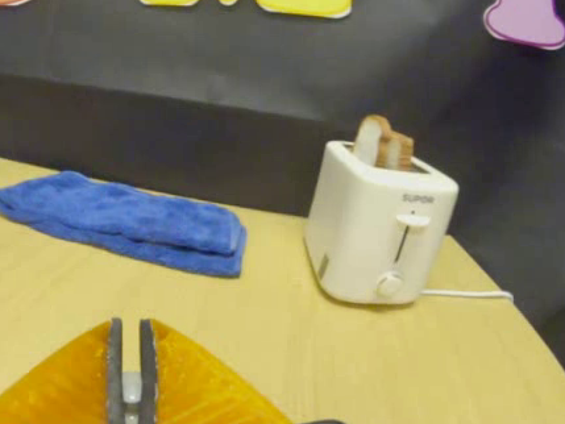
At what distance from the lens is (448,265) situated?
0.63 m

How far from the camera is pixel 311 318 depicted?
1.489 ft

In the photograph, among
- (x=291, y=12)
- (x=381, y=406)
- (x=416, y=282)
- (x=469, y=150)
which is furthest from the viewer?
(x=469, y=150)

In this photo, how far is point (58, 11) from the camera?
0.61 m

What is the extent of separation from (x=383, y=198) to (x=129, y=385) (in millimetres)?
368

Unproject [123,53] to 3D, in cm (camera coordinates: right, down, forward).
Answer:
(-26.3, -30.8, 63.1)

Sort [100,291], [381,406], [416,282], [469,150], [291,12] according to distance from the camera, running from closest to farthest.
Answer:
[381,406] → [100,291] → [416,282] → [291,12] → [469,150]

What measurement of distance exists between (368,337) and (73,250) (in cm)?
36.4

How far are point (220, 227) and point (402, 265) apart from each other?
0.25 m

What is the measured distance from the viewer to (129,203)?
589mm

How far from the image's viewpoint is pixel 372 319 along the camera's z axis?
46.8 cm

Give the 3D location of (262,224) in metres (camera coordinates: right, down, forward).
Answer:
(-0.032, 0.023, 0.693)

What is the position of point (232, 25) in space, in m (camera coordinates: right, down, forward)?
(-0.065, -0.334, 0.608)

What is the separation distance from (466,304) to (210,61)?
1.873ft

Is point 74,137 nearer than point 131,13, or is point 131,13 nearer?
point 131,13

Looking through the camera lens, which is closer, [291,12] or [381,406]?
[381,406]

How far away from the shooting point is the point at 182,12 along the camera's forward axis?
60.5cm

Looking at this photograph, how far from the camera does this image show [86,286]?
1.326ft

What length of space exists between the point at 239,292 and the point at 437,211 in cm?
24.3

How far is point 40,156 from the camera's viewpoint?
2.342ft

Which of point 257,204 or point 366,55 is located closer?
point 366,55

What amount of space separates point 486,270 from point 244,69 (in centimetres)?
60.8

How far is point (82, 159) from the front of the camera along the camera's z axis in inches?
27.97
